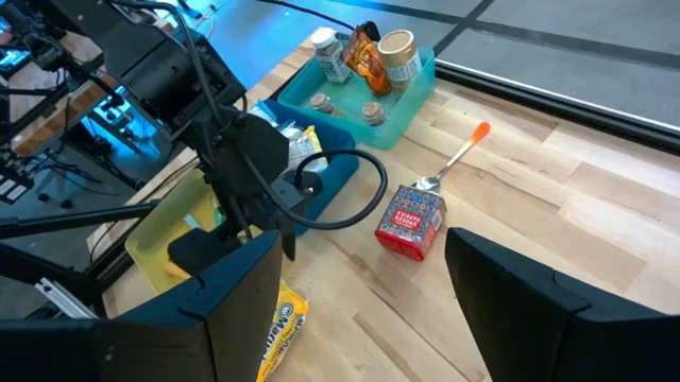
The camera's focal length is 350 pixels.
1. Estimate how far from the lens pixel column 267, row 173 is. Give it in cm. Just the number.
29.5
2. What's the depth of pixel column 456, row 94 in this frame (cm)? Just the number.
58.9
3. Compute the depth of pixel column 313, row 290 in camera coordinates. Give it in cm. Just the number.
49.3
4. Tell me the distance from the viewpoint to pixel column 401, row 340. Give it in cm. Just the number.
41.2
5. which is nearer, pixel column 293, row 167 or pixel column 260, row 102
pixel column 293, row 167
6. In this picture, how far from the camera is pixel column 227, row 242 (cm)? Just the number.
35.8
